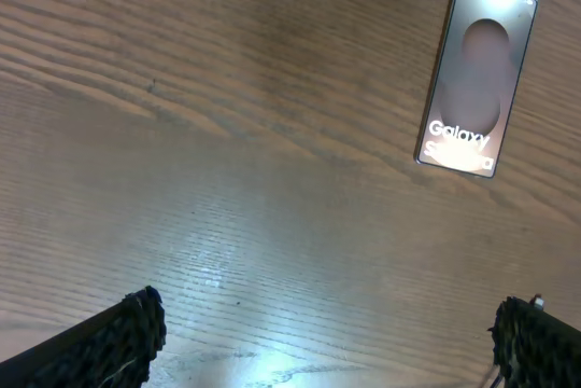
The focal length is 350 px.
[request] In the gripper's frame, where vertically is the phone compared with the gripper's line of pointing? Round it. Answer in a sentence.
[reply] Shift 2 cm up to line up.
[request] how far forward along the gripper's axis is the phone relative to the finger tips
Round it. Answer in a sentence.
[reply] That'd be 25 cm.
[request] Left or right: which way must the jaws travel to line up with the phone? Tell me briefly.
[reply] Right for the phone.
